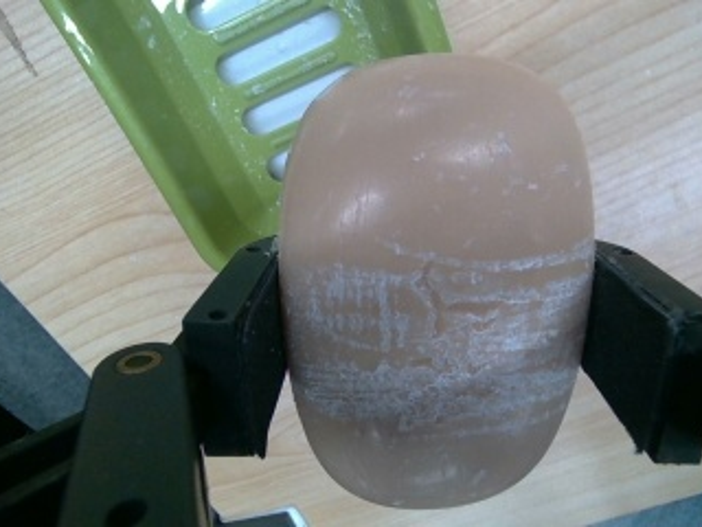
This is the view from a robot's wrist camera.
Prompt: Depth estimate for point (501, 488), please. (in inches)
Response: 3 inches.

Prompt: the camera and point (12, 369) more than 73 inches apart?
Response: Nope

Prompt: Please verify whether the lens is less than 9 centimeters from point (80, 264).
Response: Nope

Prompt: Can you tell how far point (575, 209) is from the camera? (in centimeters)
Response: 7 centimeters or so.

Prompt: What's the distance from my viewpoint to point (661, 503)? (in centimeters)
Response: Maybe 24 centimeters.

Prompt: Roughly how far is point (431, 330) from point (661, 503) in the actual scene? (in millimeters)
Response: It comes to 258 millimeters.

